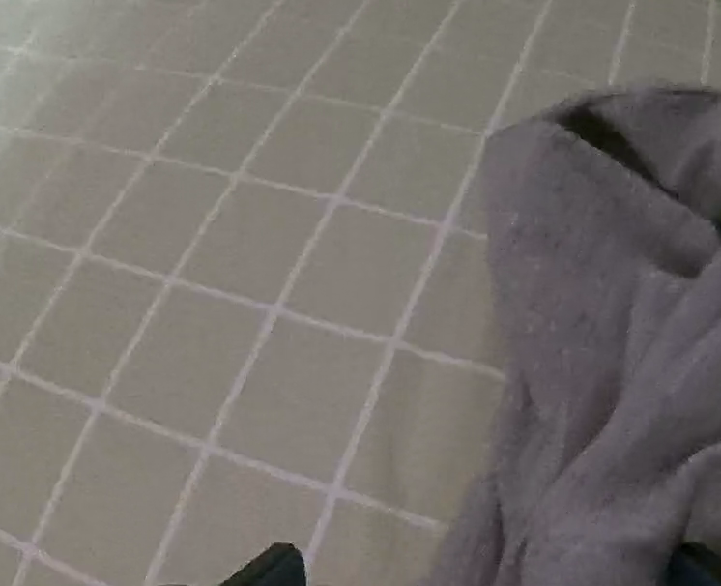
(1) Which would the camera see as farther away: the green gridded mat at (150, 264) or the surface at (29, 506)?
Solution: The green gridded mat at (150, 264) is more distant.
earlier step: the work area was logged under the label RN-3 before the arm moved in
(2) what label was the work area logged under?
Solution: RN-3
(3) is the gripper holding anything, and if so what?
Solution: it doesn't look like it's holding anything, there's nothing gripped between the two tips.
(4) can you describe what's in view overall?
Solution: a beige, slightly greenish surface with pale grid lines fills most of the view. a rumpled greyish-purple piece of soft fabric lies on the right side. two dark gripper tips poke in at the bottom edge.
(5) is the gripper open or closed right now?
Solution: open, tips far apart
